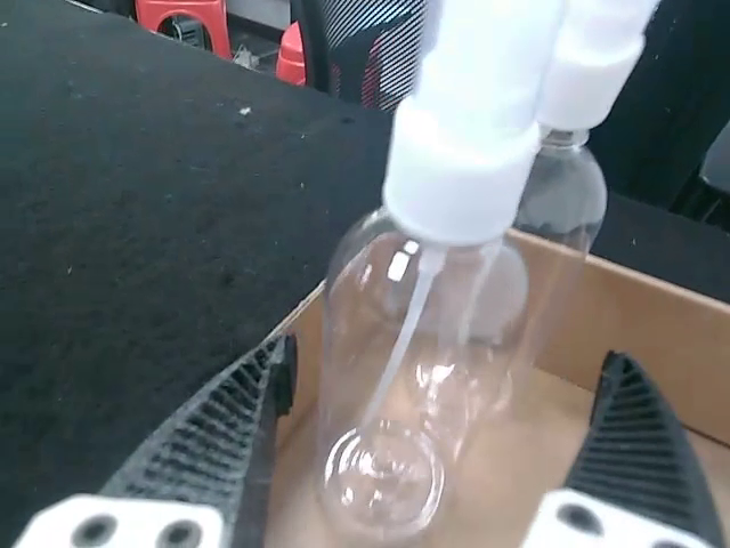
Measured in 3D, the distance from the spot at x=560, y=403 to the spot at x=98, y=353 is 16.9 cm.
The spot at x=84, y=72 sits 35.4 cm from the camera.
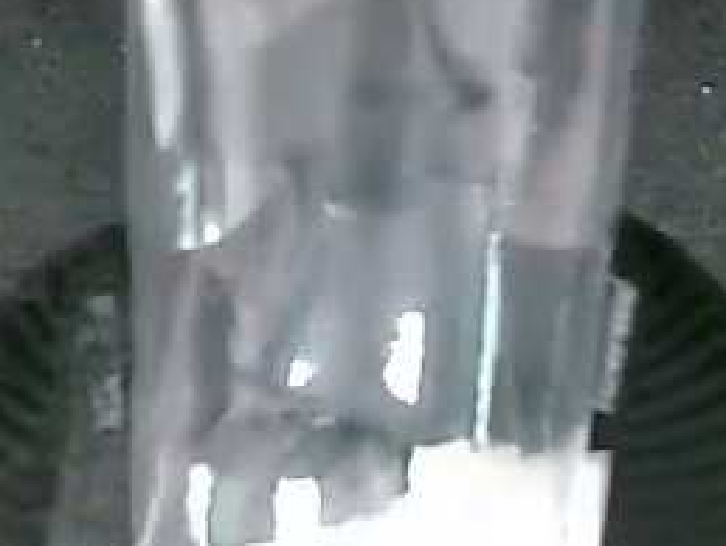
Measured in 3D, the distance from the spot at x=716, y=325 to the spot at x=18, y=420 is 6.0 cm.
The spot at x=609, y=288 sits 12.2 cm from the camera.
